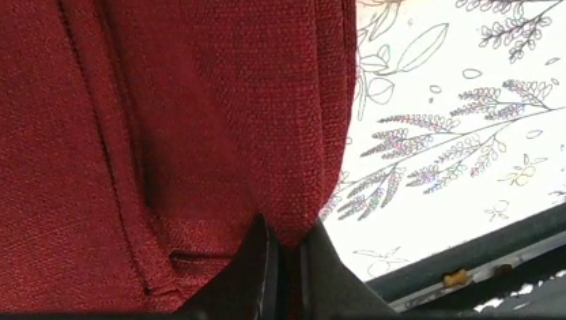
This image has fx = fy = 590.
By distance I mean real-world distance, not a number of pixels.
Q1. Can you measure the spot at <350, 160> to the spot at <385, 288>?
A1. approx. 6.3 centimetres

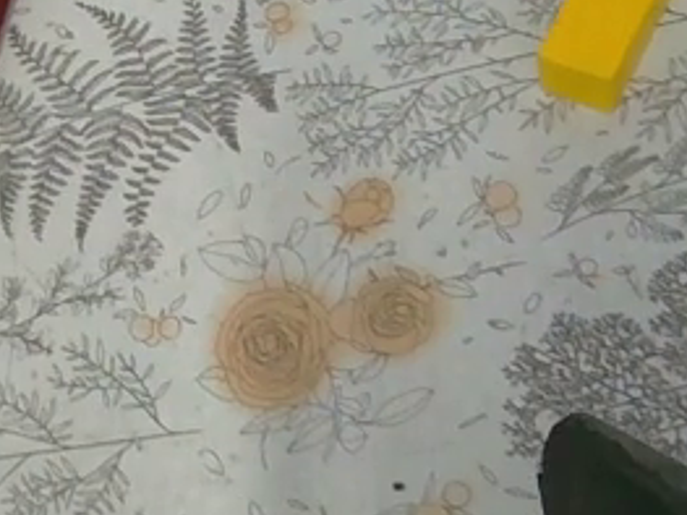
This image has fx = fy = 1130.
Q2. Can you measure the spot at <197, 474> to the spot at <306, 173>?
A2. approx. 10.9 centimetres

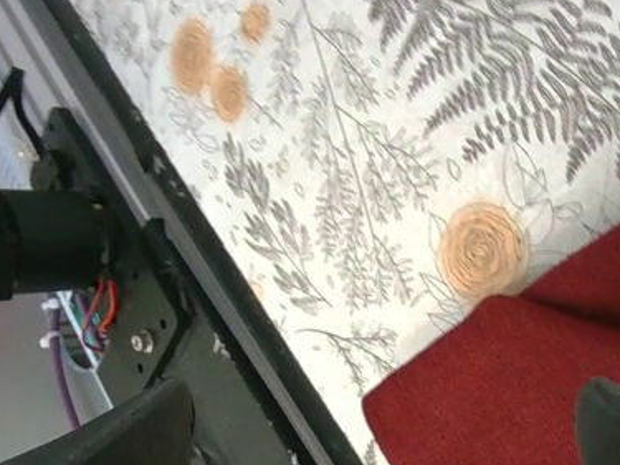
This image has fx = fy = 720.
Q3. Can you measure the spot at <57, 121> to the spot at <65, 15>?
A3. approx. 7.3 centimetres

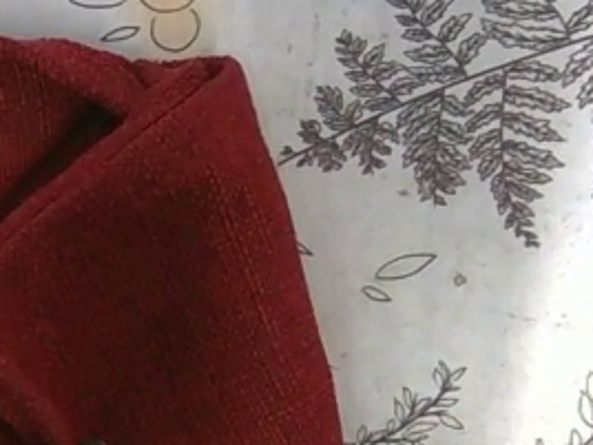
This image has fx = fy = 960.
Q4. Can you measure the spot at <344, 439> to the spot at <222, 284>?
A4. approx. 4.0 centimetres

